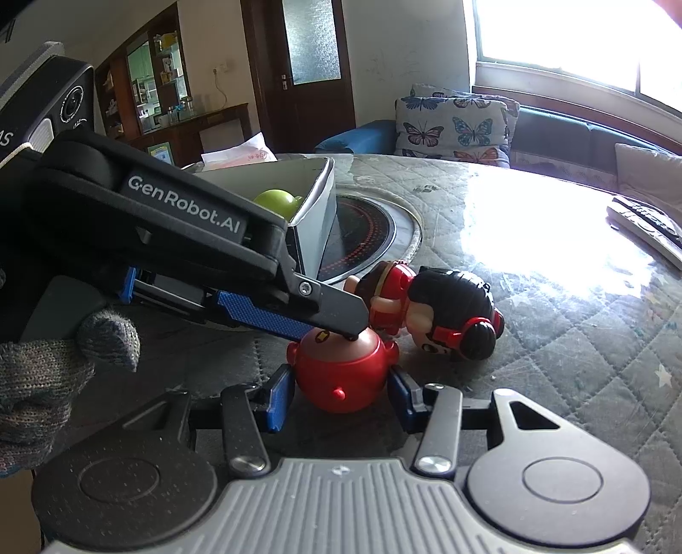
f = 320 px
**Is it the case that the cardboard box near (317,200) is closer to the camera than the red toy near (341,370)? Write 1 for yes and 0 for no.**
0

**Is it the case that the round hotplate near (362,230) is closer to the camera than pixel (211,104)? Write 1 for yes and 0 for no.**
1

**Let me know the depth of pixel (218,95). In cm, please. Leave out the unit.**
218

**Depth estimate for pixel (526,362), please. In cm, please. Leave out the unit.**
18

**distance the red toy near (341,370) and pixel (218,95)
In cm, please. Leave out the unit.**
291

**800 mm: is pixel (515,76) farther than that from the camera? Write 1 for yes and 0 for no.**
1

